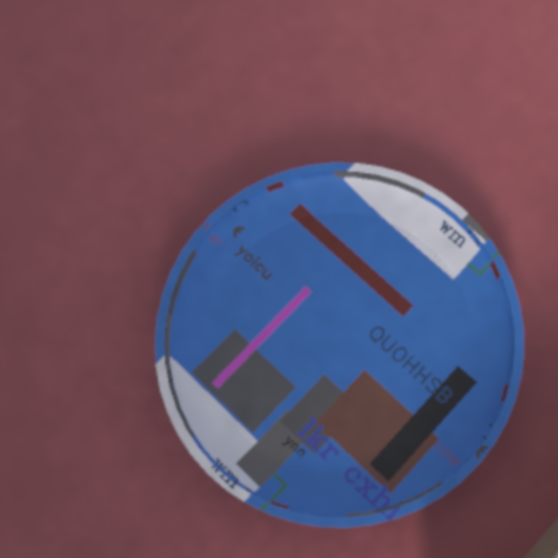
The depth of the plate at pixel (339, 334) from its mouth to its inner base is 0.5 in.
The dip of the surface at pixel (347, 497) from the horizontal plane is 20°.
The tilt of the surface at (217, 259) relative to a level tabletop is 18°.
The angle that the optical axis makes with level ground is 75°.
